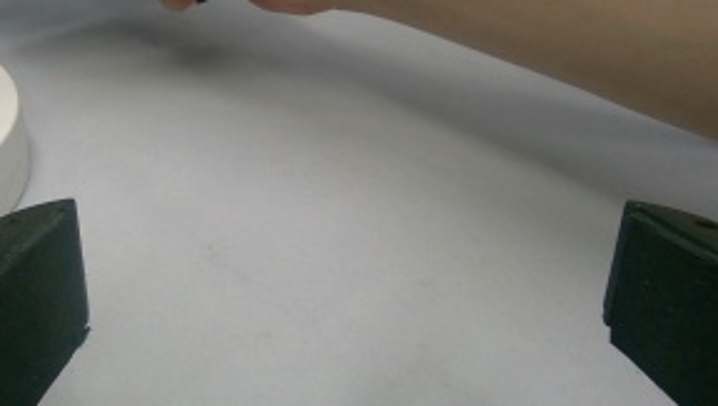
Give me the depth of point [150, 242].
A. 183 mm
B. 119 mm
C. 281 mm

A

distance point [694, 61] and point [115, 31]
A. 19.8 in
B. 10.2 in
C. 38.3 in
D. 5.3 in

B

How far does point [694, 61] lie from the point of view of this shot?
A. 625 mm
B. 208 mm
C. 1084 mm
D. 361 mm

B

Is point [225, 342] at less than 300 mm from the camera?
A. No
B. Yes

B

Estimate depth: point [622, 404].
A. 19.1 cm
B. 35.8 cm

A

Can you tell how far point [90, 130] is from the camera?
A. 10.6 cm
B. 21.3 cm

B

